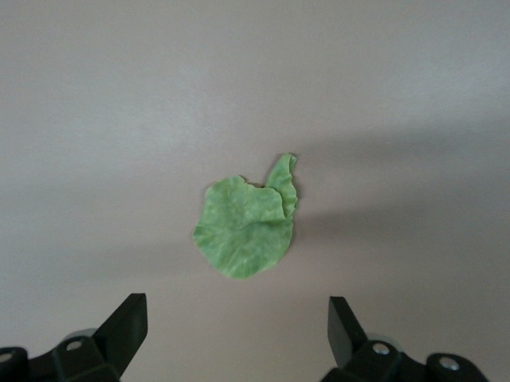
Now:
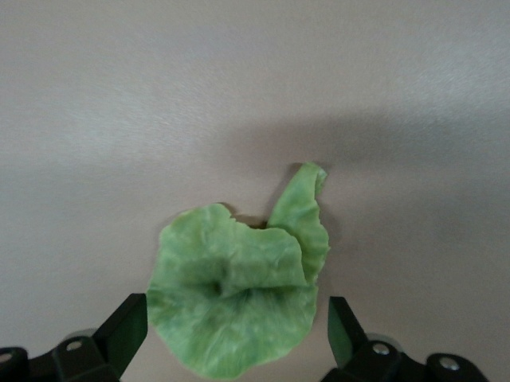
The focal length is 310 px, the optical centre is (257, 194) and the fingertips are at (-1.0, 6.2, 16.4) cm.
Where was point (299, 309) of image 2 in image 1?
[282, 235]
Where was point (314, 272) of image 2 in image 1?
[289, 212]
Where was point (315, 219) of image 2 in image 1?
[289, 182]
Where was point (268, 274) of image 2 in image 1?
[264, 213]
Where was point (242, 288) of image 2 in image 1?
[250, 222]
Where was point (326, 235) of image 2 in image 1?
[295, 191]
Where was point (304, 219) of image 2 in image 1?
[284, 183]
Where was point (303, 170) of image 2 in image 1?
[283, 157]
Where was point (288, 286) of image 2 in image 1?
[275, 220]
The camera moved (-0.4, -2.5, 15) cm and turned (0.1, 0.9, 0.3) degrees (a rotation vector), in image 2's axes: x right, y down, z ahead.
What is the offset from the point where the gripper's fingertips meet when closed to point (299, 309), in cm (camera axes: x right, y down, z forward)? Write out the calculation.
Match in image 1: (282, 235)
Lens distortion: small
With the camera's turn undone = (282, 235) rotated by (-0.1, -0.9, -0.3) degrees = (277, 235)
Disparity in y = 235 - 309 = -74 px
Pixels from centre = 235 - 194 = 41 px
Depth = (focal length · move down - pixels from centre · move ahead) / disparity = (310 · (-2.5) - 41 · 15) / (-74) = (-775 - 615) / (-74) = -1390 / (-74) = 18.8 cm
Right of the camera = (x - centre x) · depth / focal length = (299 - 257) · 18.8 / 310 = 2.5 cm
Down from the camera = (y - centre y) · depth / focal length = (309 - 194) · 18.8 / 310 = 7.0 cm
From the fingertips = (right, down, depth) - fingertips = (2.5, 7.0, 18.8) - (-1.0, 6.2, 16.4) = (3.5, 0.8, 2.4) cm
Between the fingers? no
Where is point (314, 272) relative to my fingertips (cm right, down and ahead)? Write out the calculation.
Match in image 1: (289, 212)
Lens distortion: small
With the camera's turn undone = (289, 212) rotated by (-0.1, -0.9, -0.3) degrees = (284, 212)
Disparity in y = 212 - 272 = -60 px
Pixels from centre = 212 - 194 = 18 px
Depth = (focal length · move down - pixels from centre · move ahead) / disparity = (310 · (-2.5) - 18 · 15) / (-60) = (-775 - 270) / (-60) = -1045 / (-60) = 17.4 cm
Right of the camera = (x - centre x) · depth / focal length = (314 - 257) · 17.4 / 310 = 3.2 cm
Down from the camera = (y - centre y) · depth / focal length = (272 - 194) · 17.4 / 310 = 4.4 cm
From the fingertips = (right, down, depth) - fingertips = (3.2, 4.4, 17.4) - (-1.0, 6.2, 16.4) = (4.2, -1.8, 1.0) cm
Between the fingers? maybe
